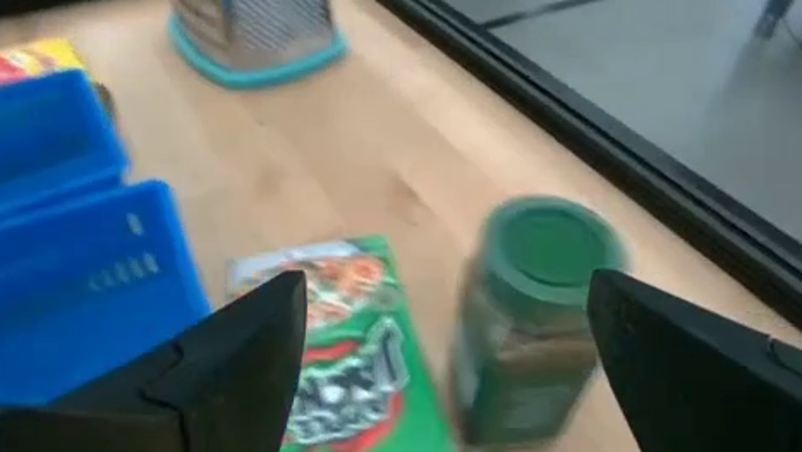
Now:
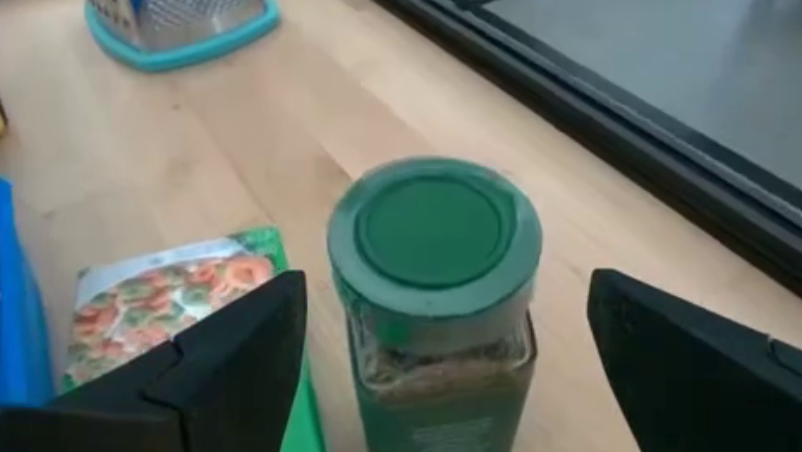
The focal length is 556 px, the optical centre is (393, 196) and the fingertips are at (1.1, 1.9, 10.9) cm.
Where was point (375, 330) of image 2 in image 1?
[507, 313]
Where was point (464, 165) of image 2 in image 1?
[569, 203]
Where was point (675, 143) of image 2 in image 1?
[690, 188]
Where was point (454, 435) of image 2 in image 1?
[539, 397]
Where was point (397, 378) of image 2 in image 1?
[516, 348]
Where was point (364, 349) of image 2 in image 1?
[495, 326]
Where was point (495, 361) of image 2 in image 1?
[583, 341]
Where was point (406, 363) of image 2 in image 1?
[524, 338]
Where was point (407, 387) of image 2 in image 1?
[521, 355]
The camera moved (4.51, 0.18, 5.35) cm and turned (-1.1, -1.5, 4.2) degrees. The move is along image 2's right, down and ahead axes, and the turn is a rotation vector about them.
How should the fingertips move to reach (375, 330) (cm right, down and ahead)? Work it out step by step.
Same point in image 1: (507, 313)
Lens distortion: small
Corrected for the turn = (507, 313) rotated by (1.1, 1.5, -4.2) degrees = (530, 293)
Parallax in x = 530 − 375 = 155 px
Pixels from centre = 530 − 393 = 137 px
Depth = (focal length × move right − pixels from centre × move ahead) ÷ parallax = (556 × 4.51 − 137 × 5.35) ÷ 155 = (2507.56 − 732.95) ÷ 155 = 1774.61 ÷ 155 = 11.4 cm
Right of the camera = (x − centre x) × depth ÷ focal length = (375 − 393) × 11.4 ÷ 556 = -0.4 cm
Down from the camera = (y − centre y) × depth ÷ focal length = (330 − 196) × 11.4 ÷ 556 = 2.7 cm
From the fingertips = (right, down, depth) − fingertips = (-0.4, 2.7, 11.4) − (1.1, 1.9, 10.9) = (-1.5, 0.8, 0.5) cm
Between the fingers? maybe
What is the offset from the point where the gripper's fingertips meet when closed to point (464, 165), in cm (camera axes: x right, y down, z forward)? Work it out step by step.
Same point in image 1: (569, 203)
Lens distortion: small
Corrected for the turn = (569, 203) rotated by (1.1, 1.5, -4.2) degrees = (585, 179)
Parallax in x = 585 − 464 = 121 px
Pixels from centre = 585 − 393 = 192 px
Depth = (focal length × move right − pixels from centre × move ahead) ÷ parallax = (556 × 4.51 − 192 × 5.35) ÷ 121 = (2507.56 − 1027.2) ÷ 121 = 1480.36 ÷ 121 = 12.2 cm
Right of the camera = (x − centre x) × depth ÷ focal length = (464 − 393) × 12.2 ÷ 556 = 1.6 cm
Down from the camera = (y − centre y) × depth ÷ focal length = (165 − 196) × 12.2 ÷ 556 = -0.7 cm
From the fingertips = (right, down, depth) − fingertips = (1.6, -0.7, 12.2) − (1.1, 1.9, 10.9) = (0.5, -2.6, 1.3) cm
Between the fingers? no
